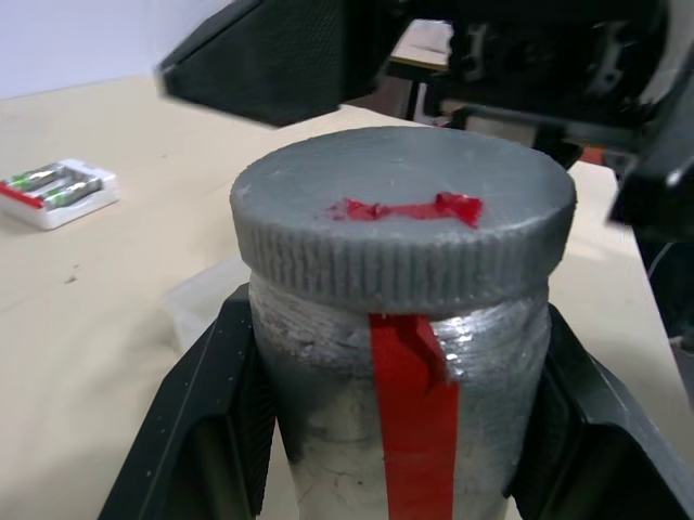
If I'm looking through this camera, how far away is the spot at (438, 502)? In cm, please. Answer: Around 6.4 centimeters.
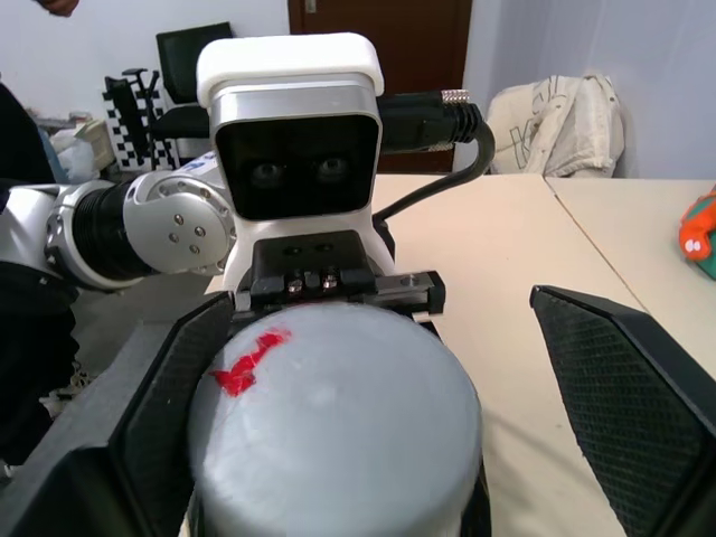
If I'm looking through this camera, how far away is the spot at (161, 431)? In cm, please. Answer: Around 6.2 centimeters.
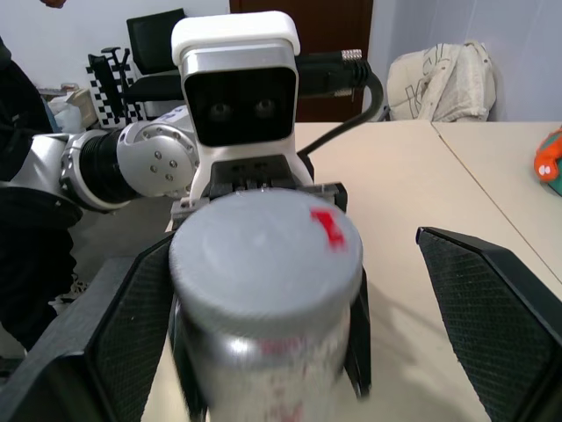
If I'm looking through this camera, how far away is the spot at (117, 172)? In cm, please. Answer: Around 25.1 centimeters.
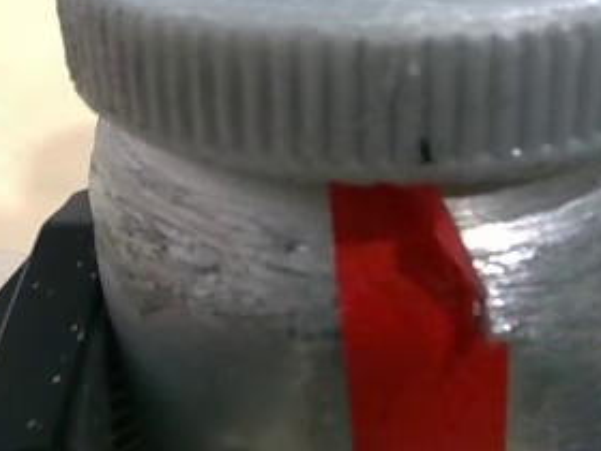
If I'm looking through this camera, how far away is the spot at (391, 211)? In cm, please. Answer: Around 5.5 centimeters.
